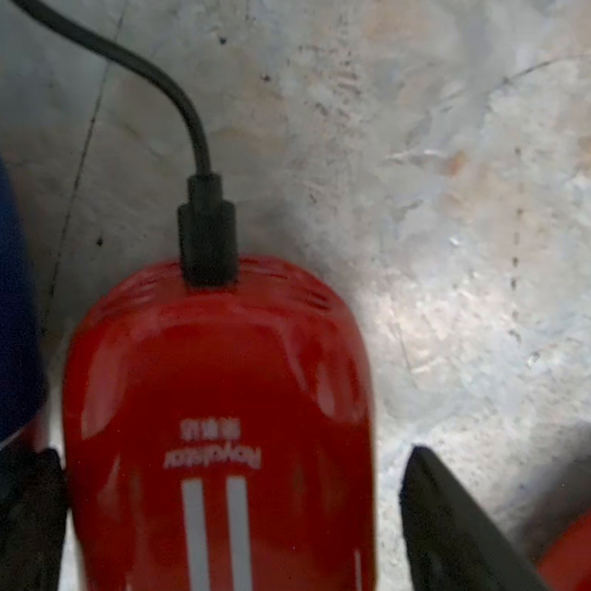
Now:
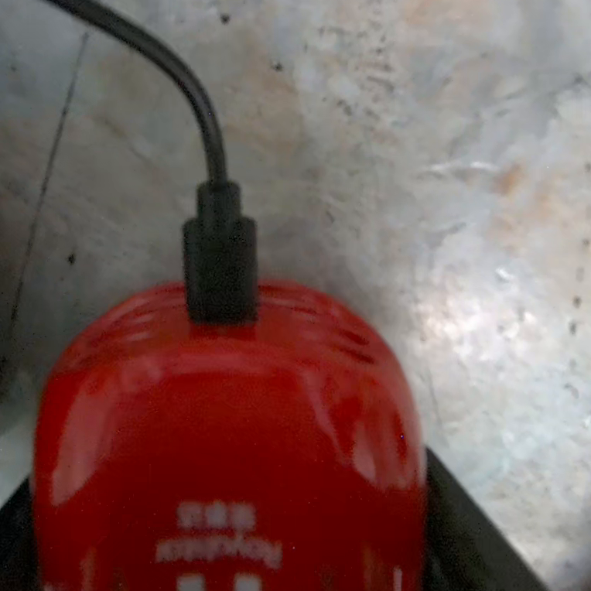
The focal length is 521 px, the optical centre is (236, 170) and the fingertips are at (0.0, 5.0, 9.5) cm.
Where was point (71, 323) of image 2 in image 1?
[98, 294]
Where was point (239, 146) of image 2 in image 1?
[237, 144]
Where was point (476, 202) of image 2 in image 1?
[429, 182]
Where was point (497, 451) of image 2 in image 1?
[458, 390]
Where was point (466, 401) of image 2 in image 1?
[429, 349]
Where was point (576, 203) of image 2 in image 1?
[510, 180]
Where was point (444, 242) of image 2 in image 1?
[406, 216]
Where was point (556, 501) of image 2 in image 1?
[508, 431]
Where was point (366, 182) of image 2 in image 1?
[340, 170]
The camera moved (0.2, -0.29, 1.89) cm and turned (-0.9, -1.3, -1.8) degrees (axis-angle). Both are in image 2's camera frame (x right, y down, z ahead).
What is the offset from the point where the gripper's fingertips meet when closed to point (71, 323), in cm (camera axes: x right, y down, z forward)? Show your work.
Match in image 1: (98, 294)
Lens distortion: small
Corrected for the turn = (98, 294) rotated by (0.9, 1.3, 1.8) degrees = (107, 281)
Shift in y = 281 - 323 = -42 px
Pixels from centre = 281 - 170 = 111 px
Depth = (focal length * move down - pixels from centre * move ahead) / shift = (521 * (-0.29) - 111 * 1.89) / (-42) = (-151.09 - 209.79) / (-42) = -360.88 / (-42) = 8.6 cm
Right of the camera = (x - centre x) * depth / focal length = (71 - 236) * 8.6 / 521 = -2.7 cm
Down from the camera = (y - centre y) * depth / focal length = (323 - 170) * 8.6 / 521 = 2.5 cm
From the fingertips = (right, down, depth) - fingertips = (-2.7, 2.5, 8.6) - (0.0, 5.0, 9.5) = (-2.7, -2.5, -0.9) cm
Between the fingers? no
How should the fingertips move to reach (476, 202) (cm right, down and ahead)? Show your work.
Match in image 1: (429, 182)
Lens distortion: small
Corrected for the turn = (429, 182) rotated by (0.9, 1.3, 1.8) degrees = (442, 180)
Shift in x = 442 - 476 = -34 px
Pixels from centre = 442 - 236 = 206 px
Depth = (focal length * move right - pixels from centre * move ahead) / shift = (521 * 0.2 - 206 * 1.89) / (-34) = (104.2 - 389.34) / (-34) = -285.14 / (-34) = 8.4 cm
Right of the camera = (x - centre x) * depth / focal length = (476 - 236) * 8.4 / 521 = 3.9 cm
Down from the camera = (y - centre y) * depth / focal length = (202 - 170) * 8.4 / 521 = 0.5 cm
From the fingertips = (right, down, depth) - fingertips = (3.9, 0.5, 8.4) - (0.0, 5.0, 9.5) = (3.9, -4.5, -1.1) cm
Between the fingers? no
